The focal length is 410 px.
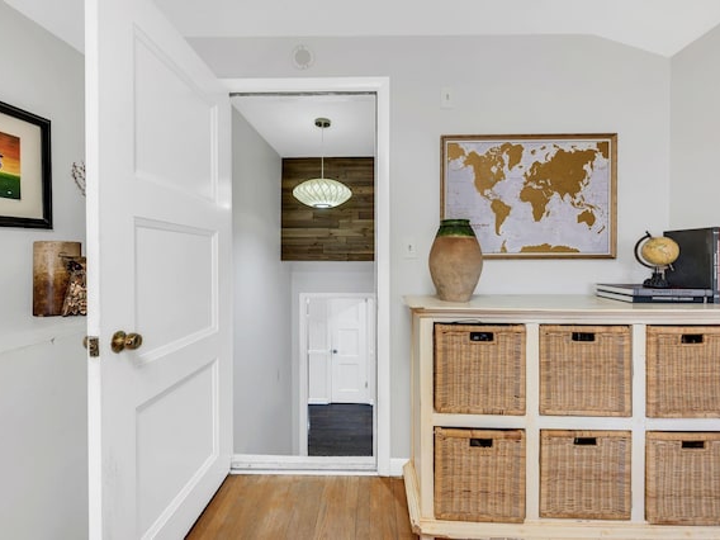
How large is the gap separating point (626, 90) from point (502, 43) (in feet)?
2.17

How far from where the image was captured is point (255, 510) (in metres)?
1.83

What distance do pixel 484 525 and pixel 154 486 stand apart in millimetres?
1211

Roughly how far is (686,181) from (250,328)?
2.96 metres

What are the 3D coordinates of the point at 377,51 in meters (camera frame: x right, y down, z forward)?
(0.09, -1.11, 2.08)

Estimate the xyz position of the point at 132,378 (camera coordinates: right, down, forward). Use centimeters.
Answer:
(-70, 33, 124)

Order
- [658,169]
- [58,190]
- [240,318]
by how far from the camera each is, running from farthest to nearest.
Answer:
[240,318] > [658,169] > [58,190]

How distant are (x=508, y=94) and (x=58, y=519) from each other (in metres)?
2.73

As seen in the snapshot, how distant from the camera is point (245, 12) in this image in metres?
2.02

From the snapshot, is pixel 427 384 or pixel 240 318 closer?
pixel 427 384

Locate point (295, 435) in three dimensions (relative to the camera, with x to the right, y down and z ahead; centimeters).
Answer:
(-78, 201, 495)

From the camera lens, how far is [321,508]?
1832 millimetres

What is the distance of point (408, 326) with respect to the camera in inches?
82.5

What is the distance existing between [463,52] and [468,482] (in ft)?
6.49

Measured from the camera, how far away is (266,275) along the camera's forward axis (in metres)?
3.93

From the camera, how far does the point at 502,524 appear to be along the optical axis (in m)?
1.55

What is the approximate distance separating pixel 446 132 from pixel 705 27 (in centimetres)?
117

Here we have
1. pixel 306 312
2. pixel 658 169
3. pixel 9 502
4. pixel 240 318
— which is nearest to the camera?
pixel 9 502

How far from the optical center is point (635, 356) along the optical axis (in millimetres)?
1532

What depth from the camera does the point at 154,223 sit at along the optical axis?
1.37 m

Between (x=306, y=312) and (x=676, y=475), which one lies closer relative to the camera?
(x=676, y=475)

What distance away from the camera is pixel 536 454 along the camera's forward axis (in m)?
1.56
